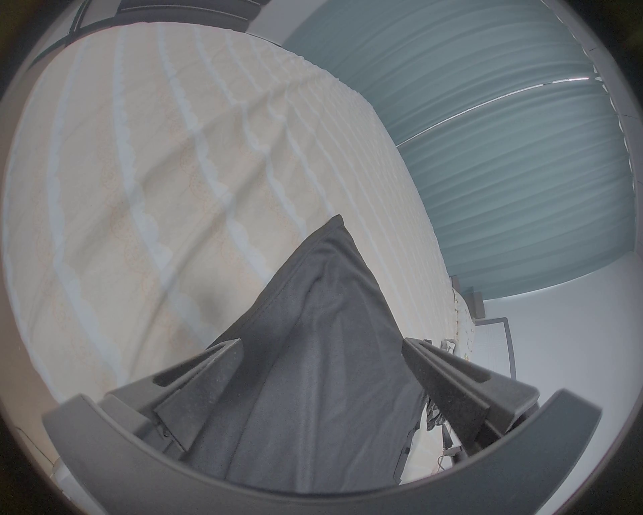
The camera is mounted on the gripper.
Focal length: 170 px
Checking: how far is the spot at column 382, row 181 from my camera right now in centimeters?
50.4cm
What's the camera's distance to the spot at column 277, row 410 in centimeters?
13.2cm
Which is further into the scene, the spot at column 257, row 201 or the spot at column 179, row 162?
the spot at column 257, row 201
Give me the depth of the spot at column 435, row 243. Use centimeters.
101.9cm
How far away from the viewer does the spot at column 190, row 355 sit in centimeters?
10.3cm
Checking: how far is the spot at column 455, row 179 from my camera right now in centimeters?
108.9cm
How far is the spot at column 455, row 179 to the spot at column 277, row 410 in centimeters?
165.2cm
